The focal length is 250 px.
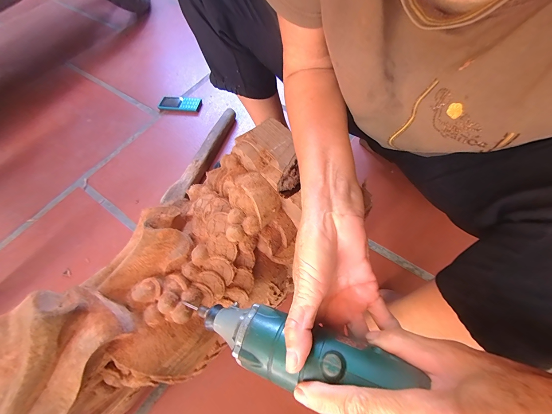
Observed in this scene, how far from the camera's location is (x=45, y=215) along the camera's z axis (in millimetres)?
627

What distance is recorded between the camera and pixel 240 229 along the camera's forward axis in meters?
0.276

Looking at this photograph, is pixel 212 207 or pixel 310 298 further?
pixel 212 207

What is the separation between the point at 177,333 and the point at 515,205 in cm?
33.0

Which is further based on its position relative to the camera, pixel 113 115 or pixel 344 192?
pixel 113 115

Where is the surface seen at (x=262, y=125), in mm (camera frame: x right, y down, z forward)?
(-18, -105, 325)

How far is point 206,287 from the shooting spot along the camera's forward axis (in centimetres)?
28.3

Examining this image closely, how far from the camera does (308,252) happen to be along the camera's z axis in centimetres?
20.2

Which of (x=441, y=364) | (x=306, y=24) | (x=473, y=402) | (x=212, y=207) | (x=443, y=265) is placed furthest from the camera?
(x=443, y=265)

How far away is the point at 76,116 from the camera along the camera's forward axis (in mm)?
793

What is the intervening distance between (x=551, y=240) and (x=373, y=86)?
16.8cm

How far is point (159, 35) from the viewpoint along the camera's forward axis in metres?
1.051

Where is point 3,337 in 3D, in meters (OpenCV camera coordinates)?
(-0.265, 0.127, 0.245)

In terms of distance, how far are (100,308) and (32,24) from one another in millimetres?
1576

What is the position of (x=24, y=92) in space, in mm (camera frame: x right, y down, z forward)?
(-919, -417, 922)

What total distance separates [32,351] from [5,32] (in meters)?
1.515

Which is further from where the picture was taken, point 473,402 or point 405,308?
point 405,308

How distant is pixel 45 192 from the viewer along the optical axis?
2.223 ft

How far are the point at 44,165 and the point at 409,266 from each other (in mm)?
985

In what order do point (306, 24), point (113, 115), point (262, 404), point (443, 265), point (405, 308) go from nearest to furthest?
1. point (306, 24)
2. point (405, 308)
3. point (262, 404)
4. point (443, 265)
5. point (113, 115)

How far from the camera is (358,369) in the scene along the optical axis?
167mm

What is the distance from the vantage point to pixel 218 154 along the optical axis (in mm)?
680

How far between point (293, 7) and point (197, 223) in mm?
240
